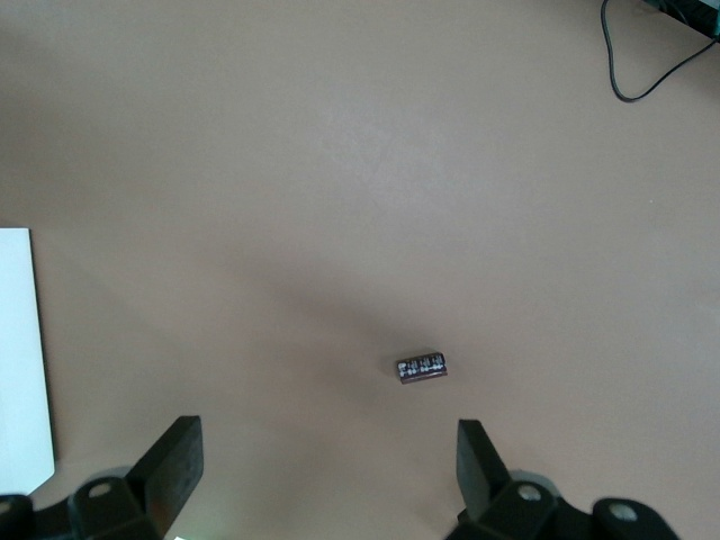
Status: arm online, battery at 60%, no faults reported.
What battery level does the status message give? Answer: 60%
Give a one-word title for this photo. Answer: Gripper
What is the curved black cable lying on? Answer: The beige surface
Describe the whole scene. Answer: A small dark cylinder with pale printing lies on a plain beige surface, with two black gripper fingers reaching in from the bottom of the view. A flat white object sits at the left edge. A black cable curves in from a dark object at the top right corner.
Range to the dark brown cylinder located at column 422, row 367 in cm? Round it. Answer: 57 cm
